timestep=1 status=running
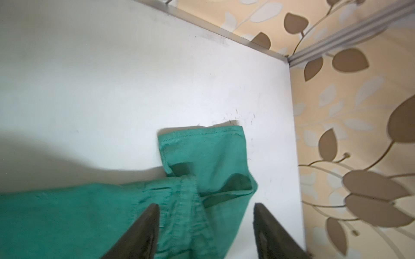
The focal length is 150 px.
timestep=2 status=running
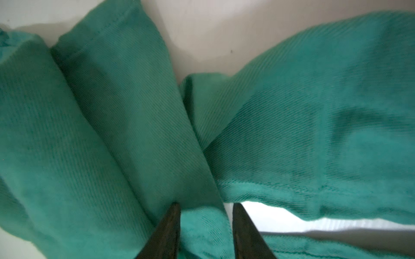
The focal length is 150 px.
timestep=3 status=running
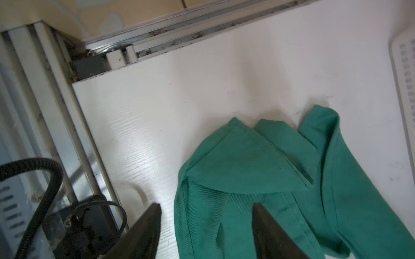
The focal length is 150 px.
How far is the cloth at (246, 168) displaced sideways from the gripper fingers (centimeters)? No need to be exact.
right: 5
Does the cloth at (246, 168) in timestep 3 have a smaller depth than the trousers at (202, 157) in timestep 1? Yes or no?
Yes
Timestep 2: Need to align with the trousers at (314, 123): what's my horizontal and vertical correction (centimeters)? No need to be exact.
right: 7, up: 5
